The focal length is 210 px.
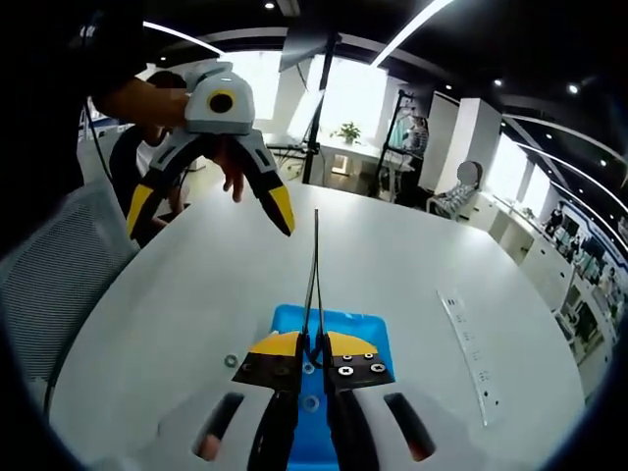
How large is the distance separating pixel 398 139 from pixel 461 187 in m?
0.75

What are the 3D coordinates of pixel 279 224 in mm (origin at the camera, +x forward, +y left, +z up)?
(195, 35, 15)

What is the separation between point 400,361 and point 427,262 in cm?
28.3

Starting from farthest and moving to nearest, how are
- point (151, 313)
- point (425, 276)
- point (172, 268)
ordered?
point (425, 276) > point (172, 268) > point (151, 313)

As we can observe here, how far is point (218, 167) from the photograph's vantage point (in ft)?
10.09

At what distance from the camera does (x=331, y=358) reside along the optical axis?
8.0 cm

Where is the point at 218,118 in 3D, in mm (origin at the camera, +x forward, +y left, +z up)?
(165, 97, 122)

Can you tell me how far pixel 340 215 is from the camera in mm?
546

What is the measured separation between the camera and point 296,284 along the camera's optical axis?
31.0cm

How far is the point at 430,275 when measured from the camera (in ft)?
1.29

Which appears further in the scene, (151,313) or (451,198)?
(451,198)

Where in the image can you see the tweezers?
(316, 266)

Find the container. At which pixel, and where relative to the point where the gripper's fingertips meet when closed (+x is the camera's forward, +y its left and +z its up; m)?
(365,325), offset (0.093, -0.053, -0.036)

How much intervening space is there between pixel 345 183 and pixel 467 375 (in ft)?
9.92

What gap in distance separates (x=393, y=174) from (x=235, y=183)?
7.030 feet

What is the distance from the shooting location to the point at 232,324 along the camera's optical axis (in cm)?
22.7

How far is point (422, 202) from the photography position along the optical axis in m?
2.02

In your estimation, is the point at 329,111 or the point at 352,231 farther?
the point at 329,111

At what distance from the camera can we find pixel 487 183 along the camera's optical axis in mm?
3074
